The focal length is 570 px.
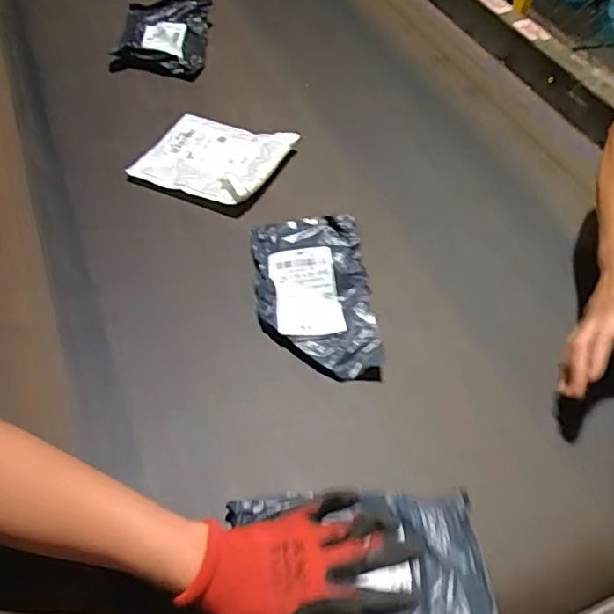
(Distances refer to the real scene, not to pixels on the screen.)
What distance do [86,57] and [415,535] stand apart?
114.4 cm

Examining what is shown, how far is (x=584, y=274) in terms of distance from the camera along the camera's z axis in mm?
660

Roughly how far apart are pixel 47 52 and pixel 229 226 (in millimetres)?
785

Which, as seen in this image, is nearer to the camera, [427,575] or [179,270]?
[427,575]

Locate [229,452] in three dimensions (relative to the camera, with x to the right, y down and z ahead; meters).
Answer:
(-0.086, 0.161, 0.628)

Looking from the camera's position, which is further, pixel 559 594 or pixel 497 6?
pixel 497 6

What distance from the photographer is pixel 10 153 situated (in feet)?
2.53

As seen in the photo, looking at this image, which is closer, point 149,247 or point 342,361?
point 342,361

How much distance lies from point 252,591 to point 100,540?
0.12 m

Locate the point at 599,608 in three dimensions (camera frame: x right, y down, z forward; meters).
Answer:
(0.244, 0.252, 0.474)

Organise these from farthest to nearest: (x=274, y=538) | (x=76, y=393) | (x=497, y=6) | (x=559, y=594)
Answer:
(x=497, y=6), (x=76, y=393), (x=559, y=594), (x=274, y=538)

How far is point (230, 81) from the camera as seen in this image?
106.8 cm

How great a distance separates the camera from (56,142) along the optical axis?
803mm

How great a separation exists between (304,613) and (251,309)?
0.33 m

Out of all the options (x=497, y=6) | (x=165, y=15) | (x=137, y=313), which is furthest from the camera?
(x=497, y=6)

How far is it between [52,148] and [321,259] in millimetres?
426

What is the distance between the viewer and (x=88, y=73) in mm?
980

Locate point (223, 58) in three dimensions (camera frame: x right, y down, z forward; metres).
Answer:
(-0.156, -0.465, 1.060)

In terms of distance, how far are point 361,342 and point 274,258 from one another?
0.507ft

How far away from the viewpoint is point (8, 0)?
0.98 m

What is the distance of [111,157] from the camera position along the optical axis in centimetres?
77.5

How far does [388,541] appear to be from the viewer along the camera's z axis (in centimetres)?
47.5

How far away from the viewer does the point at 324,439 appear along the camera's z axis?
61.7 cm
